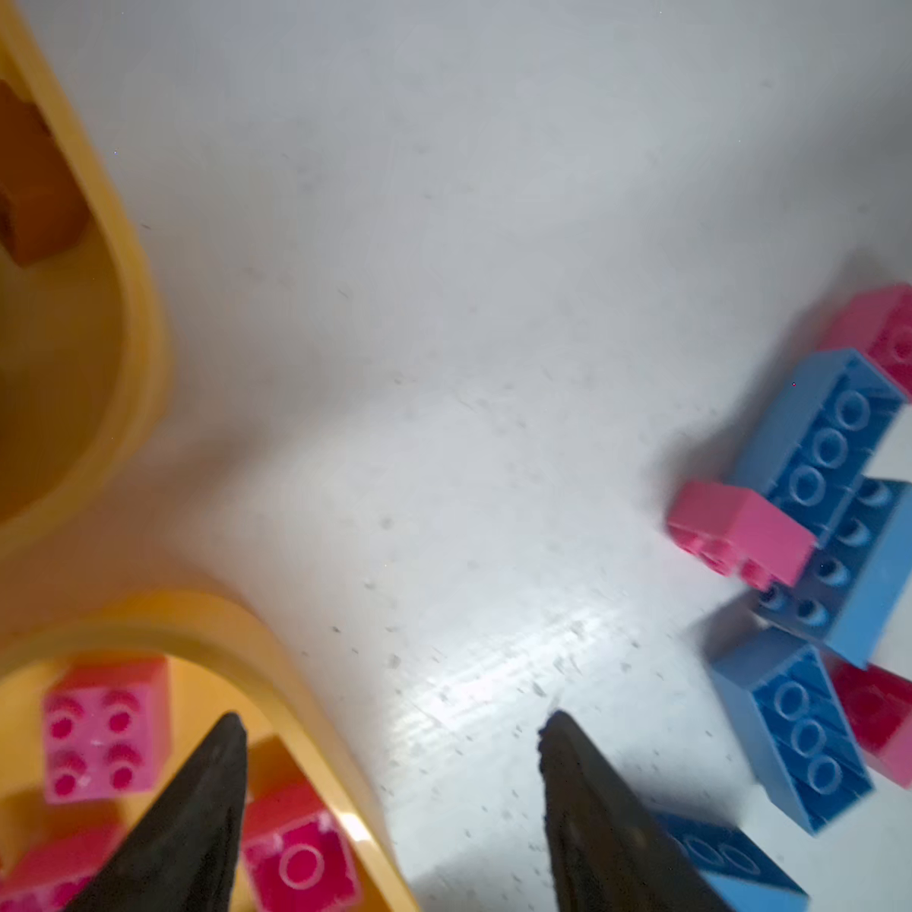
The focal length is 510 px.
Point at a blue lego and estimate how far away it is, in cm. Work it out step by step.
Location: (837, 606)
Endpoints: (808, 639), (890, 480)
Size in the image = √((890 - 808)² + (639 - 480)²) = 179 px
Actual size ≈ 6.3 cm
Depth = focal length · actual size / size in the image = 510 · 6.3 / 179 = 17.9 cm
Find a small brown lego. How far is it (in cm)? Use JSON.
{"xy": [7, 166], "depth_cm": 13.4}
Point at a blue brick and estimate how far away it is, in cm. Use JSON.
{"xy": [771, 679], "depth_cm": 19.5}
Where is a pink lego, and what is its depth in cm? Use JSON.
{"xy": [108, 707], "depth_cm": 15.2}
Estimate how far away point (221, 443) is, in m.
0.179
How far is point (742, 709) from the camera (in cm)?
19.7
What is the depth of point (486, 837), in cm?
19.9
